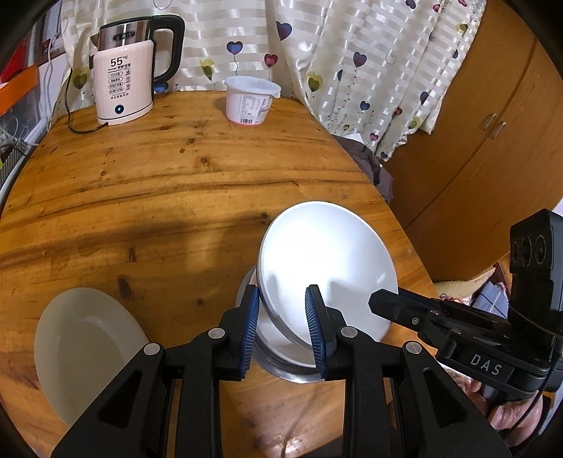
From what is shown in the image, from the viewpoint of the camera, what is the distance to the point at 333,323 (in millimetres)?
86

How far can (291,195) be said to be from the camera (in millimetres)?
322

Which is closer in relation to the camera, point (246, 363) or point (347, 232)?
point (246, 363)

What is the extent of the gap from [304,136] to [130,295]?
0.448 metres

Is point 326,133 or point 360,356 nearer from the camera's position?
point 360,356

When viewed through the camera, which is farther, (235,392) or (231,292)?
(231,292)

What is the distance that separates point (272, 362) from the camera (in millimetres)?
150

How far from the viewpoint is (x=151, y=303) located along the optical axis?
0.183 metres

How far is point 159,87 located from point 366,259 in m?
0.635

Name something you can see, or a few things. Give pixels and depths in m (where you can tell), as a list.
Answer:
- white dish [270,334]
- electric kettle [125,78]
- wooden cabinet [474,141]
- white deep plate [327,254]: 0.169 m
- white plastic tub [250,100]: 0.356 m
- steel bowl [299,375]: 0.150 m

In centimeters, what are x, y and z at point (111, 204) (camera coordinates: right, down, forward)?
(-22.7, -4.3, 22.3)

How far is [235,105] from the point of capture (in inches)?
14.50

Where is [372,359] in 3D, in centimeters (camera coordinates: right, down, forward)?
(3.2, 4.3, 6.1)

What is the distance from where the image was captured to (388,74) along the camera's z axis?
1.968 feet

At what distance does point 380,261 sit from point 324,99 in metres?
0.699

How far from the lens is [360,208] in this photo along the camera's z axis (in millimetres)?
355

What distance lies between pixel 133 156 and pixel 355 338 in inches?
15.03

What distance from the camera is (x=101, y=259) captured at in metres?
0.184
